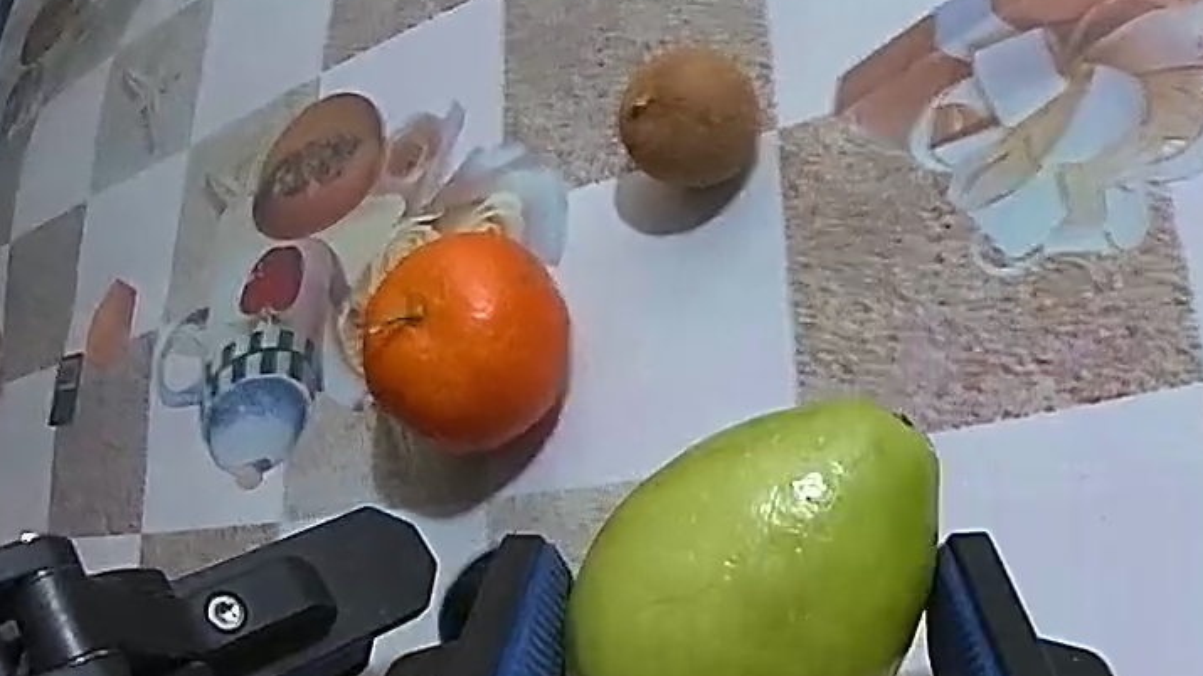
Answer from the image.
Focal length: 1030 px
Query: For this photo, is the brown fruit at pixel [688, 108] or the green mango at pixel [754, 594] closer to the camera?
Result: green mango
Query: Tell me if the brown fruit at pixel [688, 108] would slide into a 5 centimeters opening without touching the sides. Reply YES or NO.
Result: YES
